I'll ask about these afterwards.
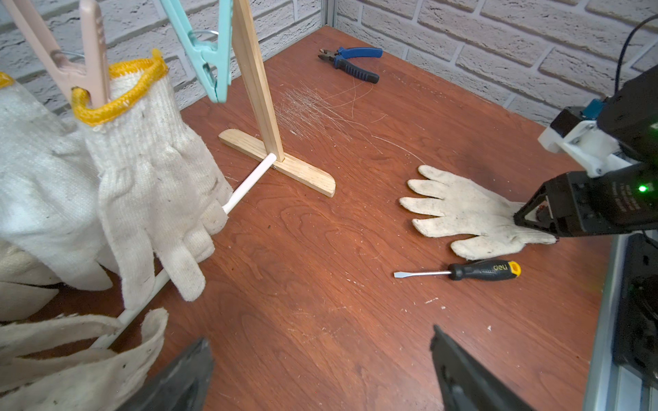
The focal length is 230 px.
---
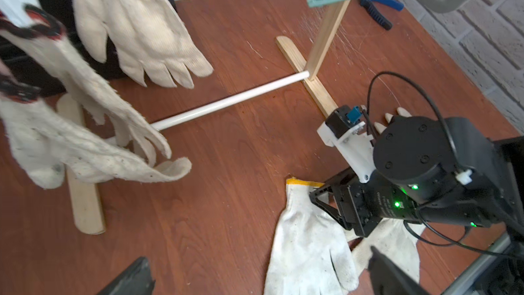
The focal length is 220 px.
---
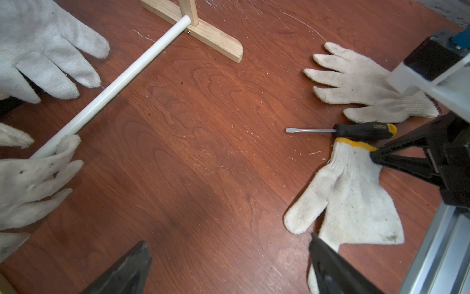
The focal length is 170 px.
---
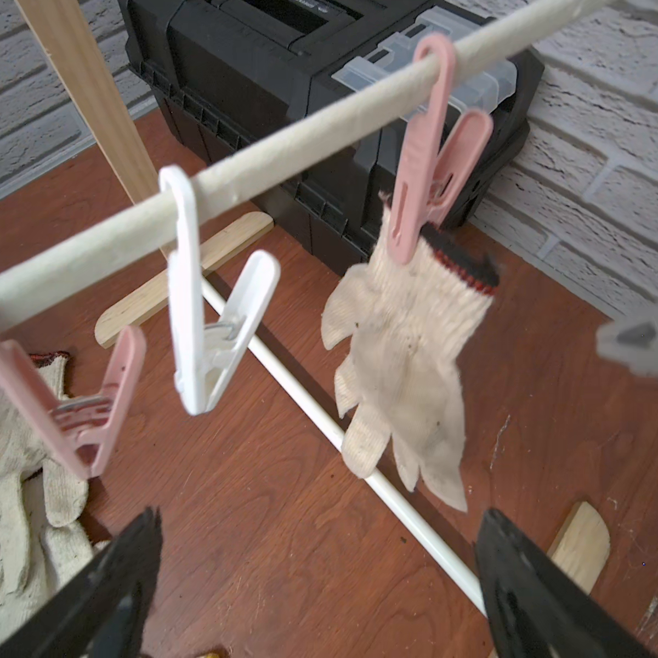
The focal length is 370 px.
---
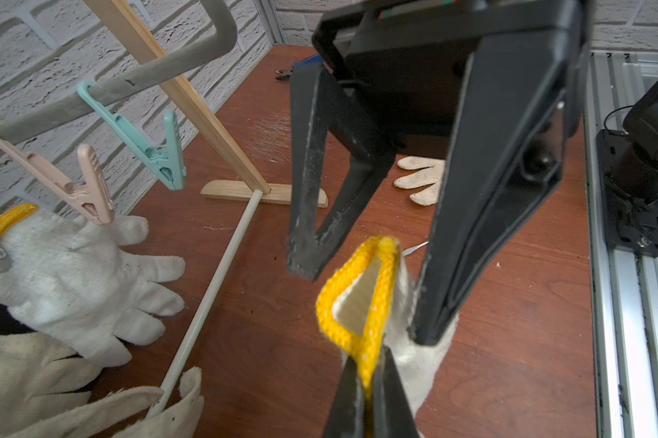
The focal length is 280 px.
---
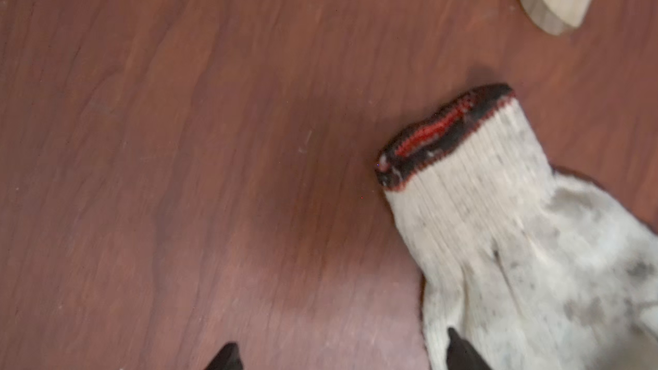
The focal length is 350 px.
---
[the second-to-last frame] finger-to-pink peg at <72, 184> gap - 23.8 cm.
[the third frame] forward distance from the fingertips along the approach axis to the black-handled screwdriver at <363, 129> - 16.6 cm.
